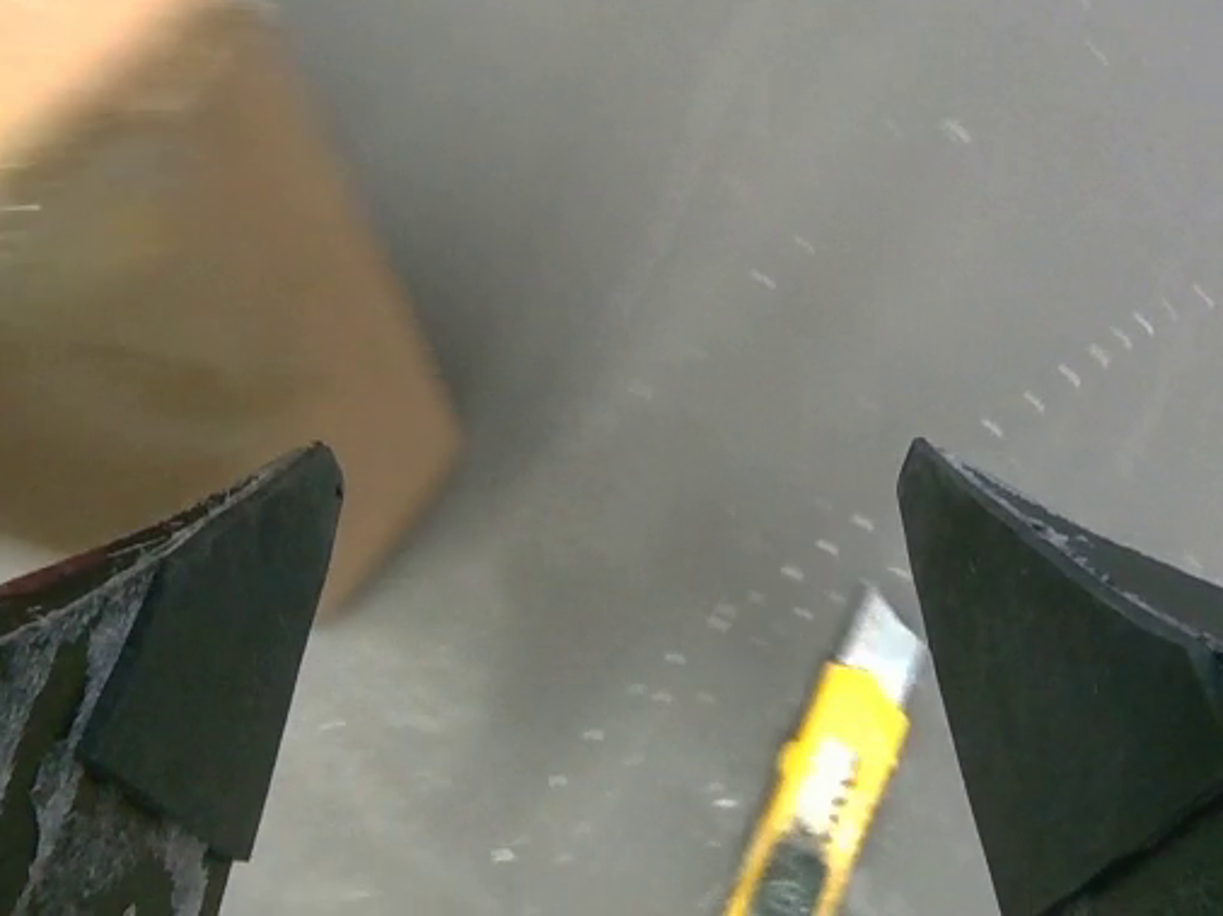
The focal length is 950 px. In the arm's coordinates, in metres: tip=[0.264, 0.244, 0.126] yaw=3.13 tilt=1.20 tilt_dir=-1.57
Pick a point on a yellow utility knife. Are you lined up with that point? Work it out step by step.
Yellow utility knife: at (842, 757)
Where the gripper would land if it went straight down: (630, 553)
Gap right in the image ≈ 0.055 m
Gap up in the image ≈ -0.051 m
Image right, in the arm's axes = (cos(yaw), sin(yaw)) = (cos(3.13), sin(3.13)) = (-1.000, 0.012)
Image up, in the arm's axes = (-sin(yaw), cos(yaw)) = (-0.012, -1.000)
Move = gap right × image right + gap up × image up = 0.055 × (-1.000, 0.012) + (-0.051) × (-0.012, -1.000) = (-0.054, 0.052) m
Target = tip + move = (0.264, 0.244) + (-0.054, 0.052) = (0.210, 0.296) m
Length of the move = √((-0.054)² + 0.052²) = 0.075 m
Lined up (within 0.02 m)? 0.075 ≥ 0.02, so no
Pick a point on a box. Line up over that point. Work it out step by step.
Box: at (138, 298)
Where the gripper would land if it went straight down: (630, 553)
Gap right in the image ≈ -0.061 m
Gap up in the image ≈ 0.014 m
Image right, in the arm's axes = (cos(yaw), sin(yaw)) = (cos(3.13), sin(3.13)) = (-1.000, 0.012)
Image up, in the arm's axes = (-sin(yaw), cos(yaw)) = (-0.012, -1.000)
Move = gap right × image right + gap up × image up = -0.061 × (-1.000, 0.012) + 0.014 × (-0.012, -1.000) = (0.061, -0.015) m
Target = tip + move = (0.264, 0.244) + (0.061, -0.015) = (0.325, 0.229) m
Length of the move = √(0.061² + (-0.015)²) = 0.063 m
Lined up to begin with (within 0.02 m)? 0.063 ≥ 0.02, so no
